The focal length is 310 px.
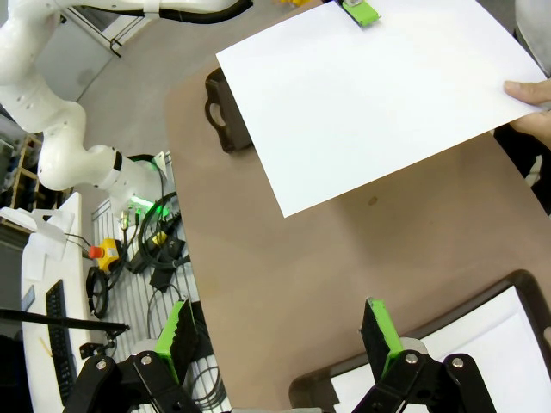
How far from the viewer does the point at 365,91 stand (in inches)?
9.81

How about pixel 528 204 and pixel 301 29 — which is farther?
pixel 528 204

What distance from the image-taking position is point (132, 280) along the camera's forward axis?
0.847m

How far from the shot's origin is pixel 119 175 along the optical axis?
2.513 ft

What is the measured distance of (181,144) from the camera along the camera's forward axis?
0.724m

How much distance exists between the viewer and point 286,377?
44.3 centimetres

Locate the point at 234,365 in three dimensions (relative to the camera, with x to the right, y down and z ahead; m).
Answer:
(-0.073, 0.260, 0.486)

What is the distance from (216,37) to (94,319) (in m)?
2.416

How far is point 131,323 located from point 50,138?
55.7cm

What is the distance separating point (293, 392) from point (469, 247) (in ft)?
1.095

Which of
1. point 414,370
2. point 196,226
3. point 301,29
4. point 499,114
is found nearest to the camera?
point 414,370

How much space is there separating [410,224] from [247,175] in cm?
31.8

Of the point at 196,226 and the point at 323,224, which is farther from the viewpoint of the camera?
the point at 196,226

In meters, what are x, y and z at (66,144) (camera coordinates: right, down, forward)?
(-0.496, -0.161, 0.601)

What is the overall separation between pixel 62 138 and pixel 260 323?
60.8cm

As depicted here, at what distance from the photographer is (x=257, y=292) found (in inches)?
20.23

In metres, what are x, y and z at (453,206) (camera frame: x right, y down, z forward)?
(0.266, -0.010, 0.419)

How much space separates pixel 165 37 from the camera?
2.854 meters

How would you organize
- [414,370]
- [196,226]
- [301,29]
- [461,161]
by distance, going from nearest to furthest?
[414,370] < [301,29] < [461,161] < [196,226]

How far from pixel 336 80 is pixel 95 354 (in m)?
0.948

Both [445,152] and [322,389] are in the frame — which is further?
[445,152]

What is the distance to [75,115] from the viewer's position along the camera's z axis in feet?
2.093

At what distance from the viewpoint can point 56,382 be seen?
78.2 centimetres
